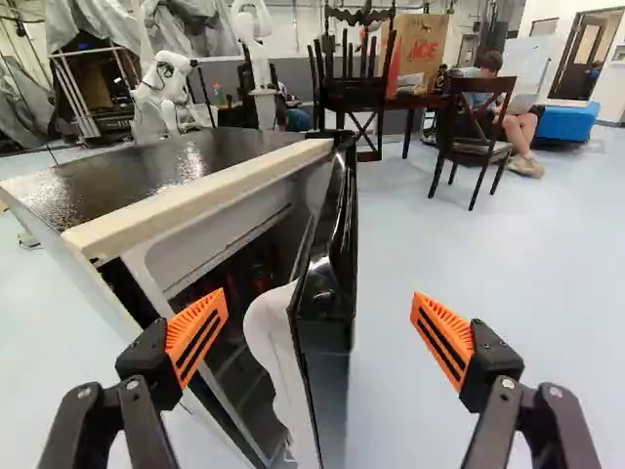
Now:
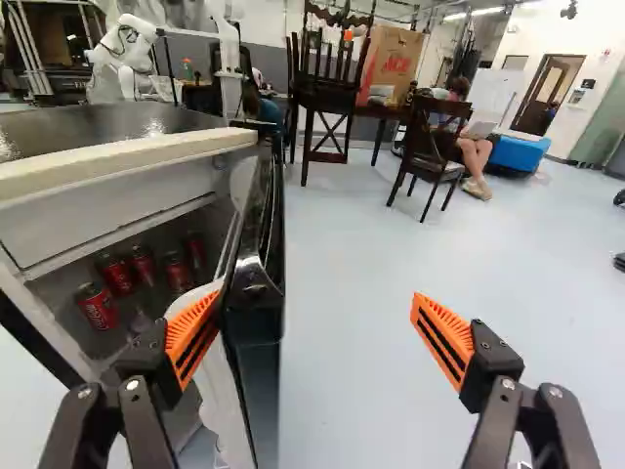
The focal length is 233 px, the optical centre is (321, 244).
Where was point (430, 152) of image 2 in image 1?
[474, 135]
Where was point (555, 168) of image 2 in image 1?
[609, 133]
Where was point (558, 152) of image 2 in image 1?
[608, 116]
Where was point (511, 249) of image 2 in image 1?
[579, 228]
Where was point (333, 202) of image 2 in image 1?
[372, 201]
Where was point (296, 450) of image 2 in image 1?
[388, 455]
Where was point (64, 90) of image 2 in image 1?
[108, 130]
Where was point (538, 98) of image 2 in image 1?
[576, 60]
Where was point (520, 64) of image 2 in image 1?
[550, 28]
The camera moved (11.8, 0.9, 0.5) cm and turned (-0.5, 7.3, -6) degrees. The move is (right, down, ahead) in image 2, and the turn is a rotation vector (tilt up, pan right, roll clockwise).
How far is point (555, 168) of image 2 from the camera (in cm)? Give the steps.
Match in image 1: (609, 133)
Lens distortion: too large to triangulate
Estimated depth ~ 470.3 cm
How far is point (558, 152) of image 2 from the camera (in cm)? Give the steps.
Match in image 1: (608, 116)
Lens distortion: too large to triangulate
Estimated depth ~ 485.6 cm
